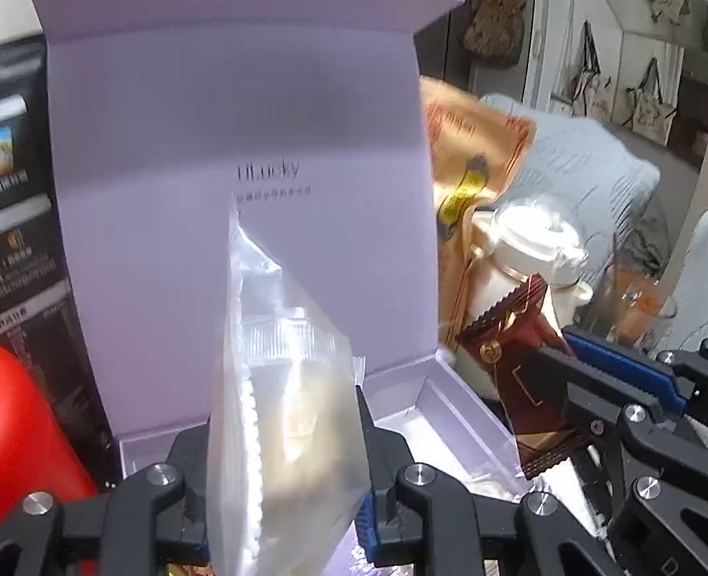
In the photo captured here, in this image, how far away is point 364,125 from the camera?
234 millimetres

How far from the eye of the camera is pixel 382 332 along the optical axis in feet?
0.877

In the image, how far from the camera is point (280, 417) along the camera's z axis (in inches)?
2.83

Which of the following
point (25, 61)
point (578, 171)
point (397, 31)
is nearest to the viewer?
point (25, 61)

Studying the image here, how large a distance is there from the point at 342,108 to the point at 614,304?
0.278 metres

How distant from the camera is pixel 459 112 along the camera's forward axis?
26.8cm

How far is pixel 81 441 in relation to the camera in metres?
0.210

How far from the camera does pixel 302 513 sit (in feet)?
0.217

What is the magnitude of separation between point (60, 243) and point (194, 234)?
73mm

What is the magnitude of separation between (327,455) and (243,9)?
0.209 meters

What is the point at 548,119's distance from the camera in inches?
26.65

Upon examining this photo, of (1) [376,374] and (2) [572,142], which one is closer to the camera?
(1) [376,374]

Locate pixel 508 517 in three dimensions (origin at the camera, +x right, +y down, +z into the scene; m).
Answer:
(0.034, 0.046, 0.072)

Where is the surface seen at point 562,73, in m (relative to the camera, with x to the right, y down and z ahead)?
(1.034, -0.992, 1.593)

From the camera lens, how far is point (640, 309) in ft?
0.965

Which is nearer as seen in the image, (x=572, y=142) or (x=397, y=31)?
(x=397, y=31)

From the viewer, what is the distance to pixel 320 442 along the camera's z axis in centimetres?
7.4

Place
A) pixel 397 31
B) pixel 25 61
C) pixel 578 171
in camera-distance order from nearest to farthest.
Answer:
pixel 25 61
pixel 397 31
pixel 578 171

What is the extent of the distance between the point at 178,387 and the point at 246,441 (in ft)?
0.537

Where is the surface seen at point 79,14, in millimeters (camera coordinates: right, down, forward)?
(-121, -130, 129)

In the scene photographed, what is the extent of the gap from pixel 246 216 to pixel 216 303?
49 millimetres

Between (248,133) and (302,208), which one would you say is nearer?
(248,133)

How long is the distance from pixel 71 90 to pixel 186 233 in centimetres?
9.9
